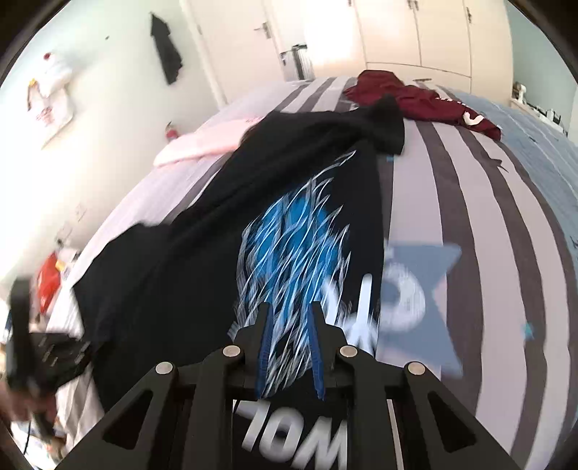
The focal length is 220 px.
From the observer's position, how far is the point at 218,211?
25.8 centimetres

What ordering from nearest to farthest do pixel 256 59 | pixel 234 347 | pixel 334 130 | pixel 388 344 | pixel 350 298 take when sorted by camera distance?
pixel 234 347 → pixel 388 344 → pixel 350 298 → pixel 334 130 → pixel 256 59

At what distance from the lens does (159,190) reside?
38.6cm

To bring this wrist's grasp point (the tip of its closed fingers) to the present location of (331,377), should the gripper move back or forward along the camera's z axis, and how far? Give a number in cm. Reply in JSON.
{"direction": "back", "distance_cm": 6.2}

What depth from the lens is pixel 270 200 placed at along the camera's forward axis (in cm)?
25.6

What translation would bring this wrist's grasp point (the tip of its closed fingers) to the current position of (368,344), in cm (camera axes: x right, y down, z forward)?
(5.2, 2.8, 0.8)

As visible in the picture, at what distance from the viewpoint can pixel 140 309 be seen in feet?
0.633

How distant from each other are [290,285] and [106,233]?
1.396 feet

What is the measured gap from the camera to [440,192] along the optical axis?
0.702ft

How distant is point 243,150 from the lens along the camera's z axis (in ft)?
1.152

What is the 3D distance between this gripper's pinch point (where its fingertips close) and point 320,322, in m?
0.035

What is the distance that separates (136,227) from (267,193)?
9.23 inches

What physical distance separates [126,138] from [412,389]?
6.553 ft

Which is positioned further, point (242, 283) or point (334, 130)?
point (334, 130)

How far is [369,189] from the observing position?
0.234m

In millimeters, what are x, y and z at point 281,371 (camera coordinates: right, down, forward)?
(-6, 82, 137)

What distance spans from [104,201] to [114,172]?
0.774 ft

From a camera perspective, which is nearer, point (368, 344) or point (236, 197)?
point (368, 344)

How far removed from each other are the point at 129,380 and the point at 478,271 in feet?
1.099

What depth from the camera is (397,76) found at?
102.3 cm

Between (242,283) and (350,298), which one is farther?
(242,283)

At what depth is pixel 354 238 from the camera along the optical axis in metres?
0.194

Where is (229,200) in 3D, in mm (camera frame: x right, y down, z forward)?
(-76, -61, 269)

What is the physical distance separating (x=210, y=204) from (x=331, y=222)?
0.515ft

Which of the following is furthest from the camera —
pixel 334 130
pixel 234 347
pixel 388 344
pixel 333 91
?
pixel 333 91

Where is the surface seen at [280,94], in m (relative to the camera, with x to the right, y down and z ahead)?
(-0.036, -0.564, 0.680)

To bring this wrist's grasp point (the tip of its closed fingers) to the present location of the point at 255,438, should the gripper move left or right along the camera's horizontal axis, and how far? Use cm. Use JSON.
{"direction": "left", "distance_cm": 2.4}
